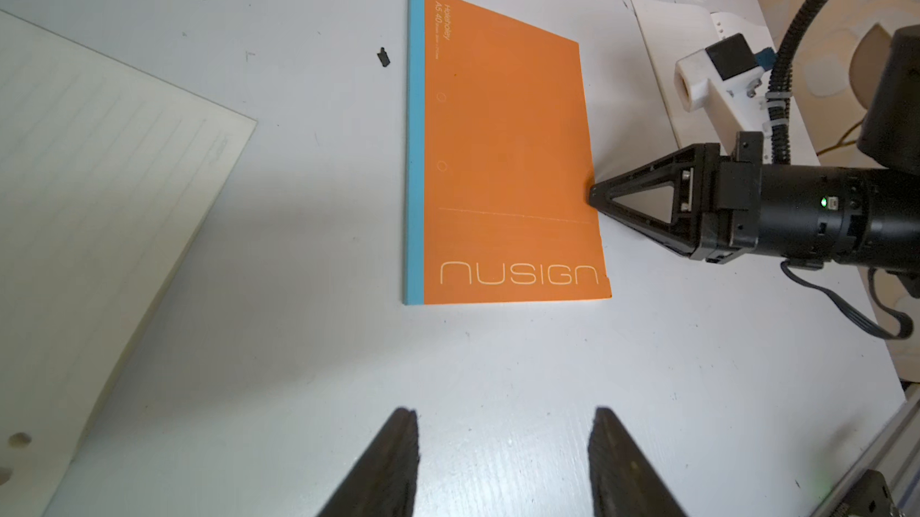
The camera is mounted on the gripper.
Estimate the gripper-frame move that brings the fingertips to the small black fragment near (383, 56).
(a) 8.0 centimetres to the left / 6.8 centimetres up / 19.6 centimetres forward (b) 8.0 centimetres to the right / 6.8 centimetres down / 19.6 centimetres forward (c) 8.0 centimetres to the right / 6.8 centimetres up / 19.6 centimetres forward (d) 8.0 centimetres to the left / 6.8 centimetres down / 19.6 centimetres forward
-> a
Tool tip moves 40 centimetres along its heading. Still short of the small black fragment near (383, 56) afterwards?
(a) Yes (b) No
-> b
